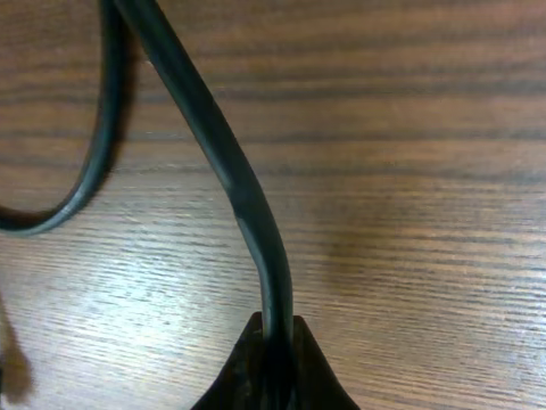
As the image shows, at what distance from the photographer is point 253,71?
95 millimetres

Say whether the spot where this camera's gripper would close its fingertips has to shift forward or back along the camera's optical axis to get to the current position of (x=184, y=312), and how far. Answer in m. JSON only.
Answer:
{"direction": "forward", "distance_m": 0.034}

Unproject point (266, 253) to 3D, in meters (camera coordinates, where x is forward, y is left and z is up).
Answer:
(0.076, 0.001, -0.010)

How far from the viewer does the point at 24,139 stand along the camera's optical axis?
0.132 metres

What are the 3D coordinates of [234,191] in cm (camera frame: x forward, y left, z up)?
(7.4, 0.7, 0.3)

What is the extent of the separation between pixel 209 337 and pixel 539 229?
0.340 ft

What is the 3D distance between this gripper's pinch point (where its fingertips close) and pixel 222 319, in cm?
3.6

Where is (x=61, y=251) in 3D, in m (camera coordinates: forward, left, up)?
(0.143, 0.081, -0.018)

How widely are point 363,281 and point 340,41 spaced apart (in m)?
0.063

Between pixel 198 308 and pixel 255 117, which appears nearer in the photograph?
pixel 255 117

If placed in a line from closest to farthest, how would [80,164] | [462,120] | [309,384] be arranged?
[309,384], [462,120], [80,164]

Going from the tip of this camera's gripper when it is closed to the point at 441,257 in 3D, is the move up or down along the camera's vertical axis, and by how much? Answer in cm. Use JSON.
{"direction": "up", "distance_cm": 2.1}

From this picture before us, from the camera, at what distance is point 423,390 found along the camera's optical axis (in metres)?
0.106

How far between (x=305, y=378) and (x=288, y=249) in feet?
0.157

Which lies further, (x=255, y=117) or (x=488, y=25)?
(x=255, y=117)

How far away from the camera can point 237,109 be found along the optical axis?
100 mm

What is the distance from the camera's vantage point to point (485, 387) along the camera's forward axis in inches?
3.91

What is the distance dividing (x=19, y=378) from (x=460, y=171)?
0.702ft

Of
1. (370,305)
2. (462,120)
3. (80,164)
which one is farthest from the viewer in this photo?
(80,164)

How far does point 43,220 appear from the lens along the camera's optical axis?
0.139 m

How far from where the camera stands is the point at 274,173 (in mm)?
102

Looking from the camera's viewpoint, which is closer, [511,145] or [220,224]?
[511,145]

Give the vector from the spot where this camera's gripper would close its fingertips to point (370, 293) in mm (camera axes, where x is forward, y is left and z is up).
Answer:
(8, -25, 10)

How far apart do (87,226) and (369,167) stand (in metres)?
0.101

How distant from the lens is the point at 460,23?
3.01 inches

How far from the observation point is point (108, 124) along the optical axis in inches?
4.45

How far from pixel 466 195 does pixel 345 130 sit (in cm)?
3.3
